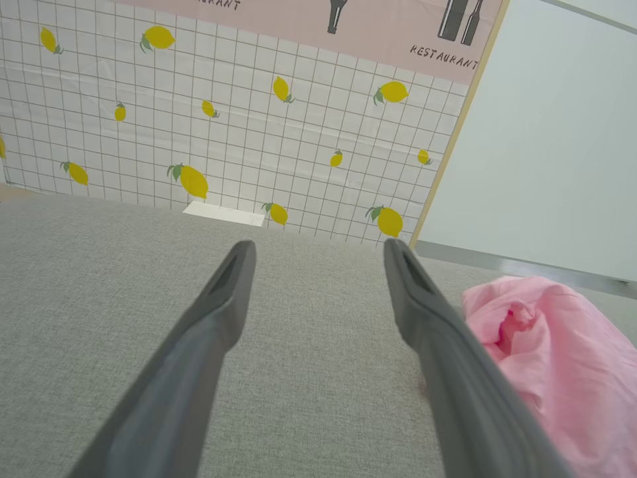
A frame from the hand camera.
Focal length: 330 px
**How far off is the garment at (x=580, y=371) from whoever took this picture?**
Around 21.2 centimeters.

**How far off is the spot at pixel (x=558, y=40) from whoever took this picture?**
Around 86.6 centimeters.

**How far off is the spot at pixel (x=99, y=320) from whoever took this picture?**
Around 24.6 centimeters.

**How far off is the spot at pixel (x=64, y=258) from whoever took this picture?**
Around 30.3 centimeters.

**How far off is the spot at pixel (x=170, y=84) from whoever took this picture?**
Around 78.4 centimeters.

